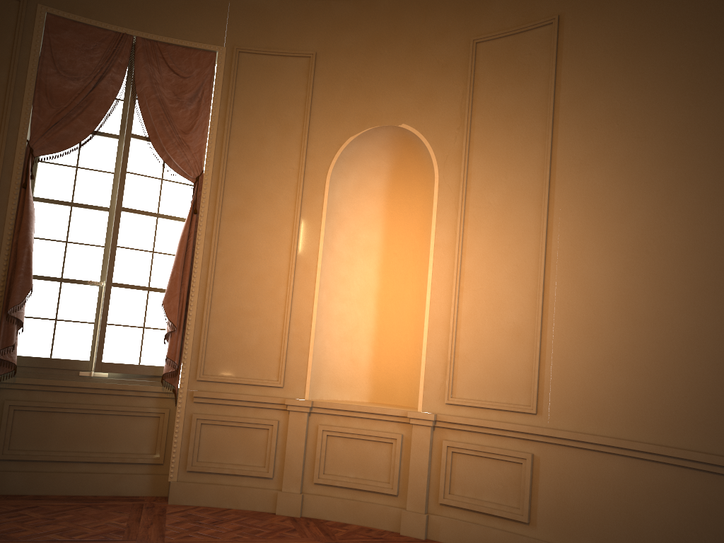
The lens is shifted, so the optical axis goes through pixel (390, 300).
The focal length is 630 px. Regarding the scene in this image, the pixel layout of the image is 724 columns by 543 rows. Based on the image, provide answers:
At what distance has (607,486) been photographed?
12.4 ft

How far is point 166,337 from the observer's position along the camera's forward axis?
4987 millimetres

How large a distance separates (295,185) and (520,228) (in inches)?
75.6

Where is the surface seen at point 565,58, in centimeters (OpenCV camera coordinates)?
(123, -170, 439)

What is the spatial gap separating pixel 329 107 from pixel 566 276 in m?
2.45

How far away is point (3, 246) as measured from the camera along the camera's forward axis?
4.66 meters

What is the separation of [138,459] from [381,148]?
3.25 metres

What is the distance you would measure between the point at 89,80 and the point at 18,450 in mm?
2937

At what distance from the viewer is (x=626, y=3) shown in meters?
4.10

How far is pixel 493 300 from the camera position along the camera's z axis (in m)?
4.50

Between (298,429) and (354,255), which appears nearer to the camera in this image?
(298,429)

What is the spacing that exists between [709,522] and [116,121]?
16.9 feet

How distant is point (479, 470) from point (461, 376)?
0.67 meters

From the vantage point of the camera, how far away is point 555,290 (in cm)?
421

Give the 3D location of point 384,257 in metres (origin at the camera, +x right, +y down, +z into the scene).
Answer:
(-0.06, -0.37, 5.43)

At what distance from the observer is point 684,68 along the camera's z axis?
3710mm

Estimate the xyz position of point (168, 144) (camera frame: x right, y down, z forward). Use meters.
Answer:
(-1.81, -1.27, 5.11)

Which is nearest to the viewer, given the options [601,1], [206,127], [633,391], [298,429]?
[633,391]

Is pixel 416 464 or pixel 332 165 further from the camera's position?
pixel 332 165

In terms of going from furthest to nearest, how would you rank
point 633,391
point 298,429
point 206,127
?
point 206,127 → point 298,429 → point 633,391

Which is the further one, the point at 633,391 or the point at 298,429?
the point at 298,429

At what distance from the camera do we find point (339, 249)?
5300mm

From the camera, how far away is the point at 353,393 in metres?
5.30
